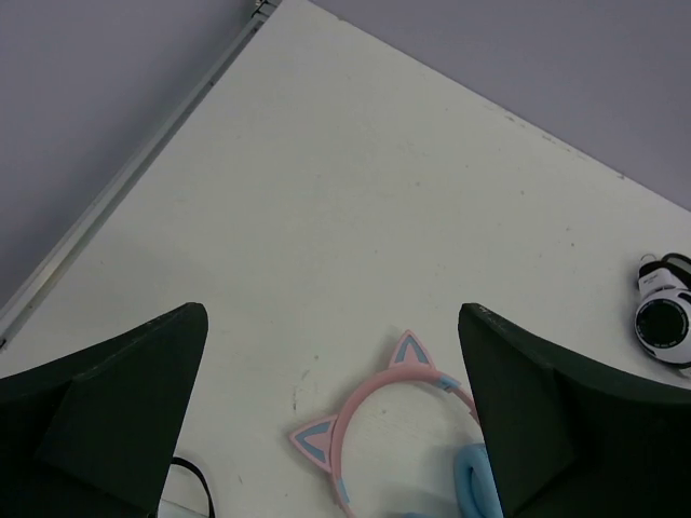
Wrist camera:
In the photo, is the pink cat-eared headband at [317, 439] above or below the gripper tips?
Below.
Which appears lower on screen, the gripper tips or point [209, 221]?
The gripper tips.
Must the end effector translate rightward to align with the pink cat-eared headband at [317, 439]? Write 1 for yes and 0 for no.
0
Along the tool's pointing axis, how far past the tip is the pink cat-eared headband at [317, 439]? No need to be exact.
About 5 cm.
